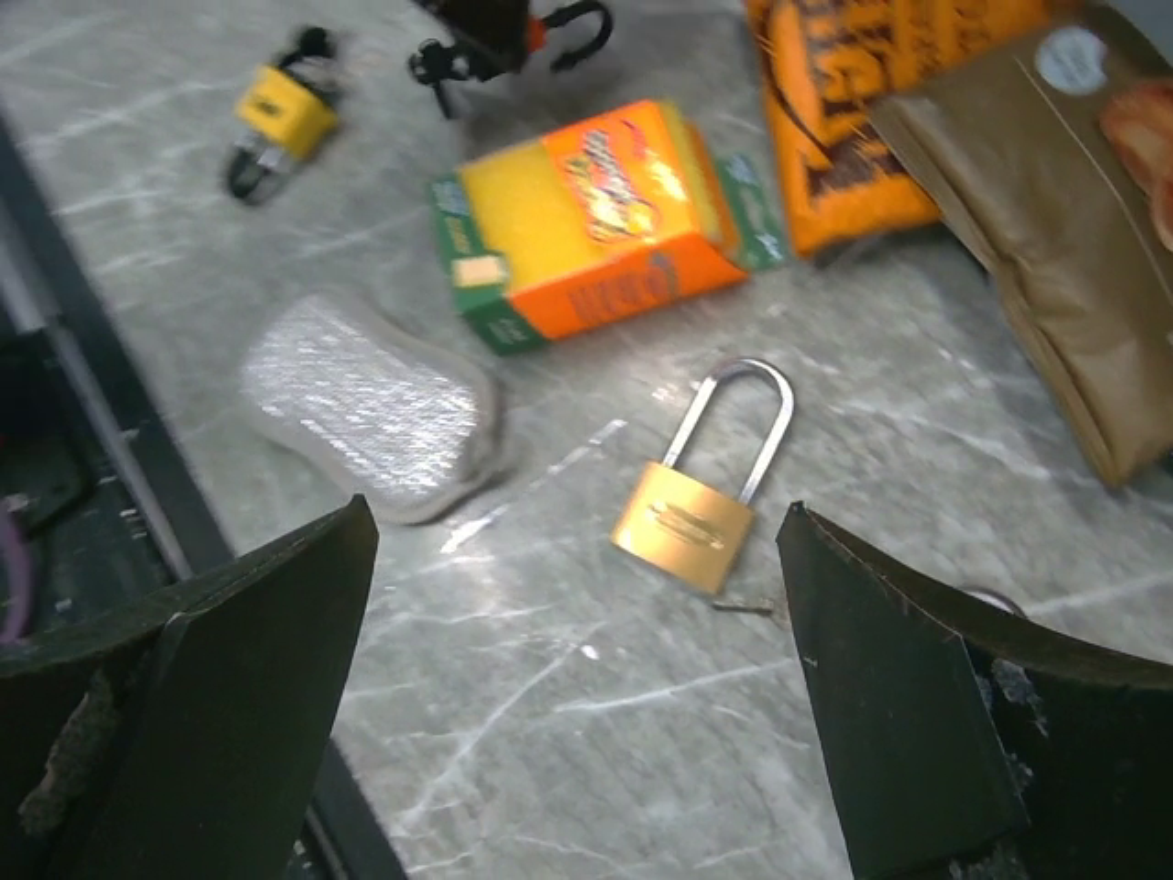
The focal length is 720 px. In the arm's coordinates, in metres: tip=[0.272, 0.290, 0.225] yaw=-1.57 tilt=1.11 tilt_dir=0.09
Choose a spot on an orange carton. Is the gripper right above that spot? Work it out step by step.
Orange carton: at (592, 224)
Spot straight below the gripper: (662, 570)
Error right in the picture ≈ -0.023 m
Error up in the picture ≈ 0.149 m
Picture right, in the arm's axes = (cos(yaw), sin(yaw)) = (cos(-1.57), sin(-1.57)) = (0.001, -1.000)
Picture up, in the arm's axes = (-sin(yaw), cos(yaw)) = (1.000, 0.001)
Move = error right × picture right + error up × picture up = -0.023 × (0.001, -1.000) + 0.149 × (1.000, 0.001) = (0.149, 0.023) m
Target = tip + move = (0.272, 0.290) + (0.149, 0.023) = (0.421, 0.313) m
Length of the move = √(0.149² + 0.023²) = 0.151 m
Lined up (within 0.02 m)? 0.151 ≥ 0.02, so no
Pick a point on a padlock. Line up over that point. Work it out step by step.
Padlock: at (682, 527)
Spot straight below the gripper: (662, 570)
Error right in the picture ≈ 0.010 m
Error up in the picture ≈ 0.020 m
Picture right, in the arm's axes = (cos(yaw), sin(yaw)) = (cos(-1.57), sin(-1.57)) = (0.001, -1.000)
Picture up, in the arm's axes = (-sin(yaw), cos(yaw)) = (1.000, 0.001)
Move = error right × picture right + error up × picture up = 0.010 × (0.001, -1.000) + 0.020 × (1.000, 0.001) = (0.020, -0.010) m
Target = tip + move = (0.272, 0.290) + (0.020, -0.010) = (0.292, 0.280) m
Length of the move = √(0.020² + (-0.010)²) = 0.022 m
Lined up before the move (within 0.02 m)? 0.022 ≥ 0.02, so no
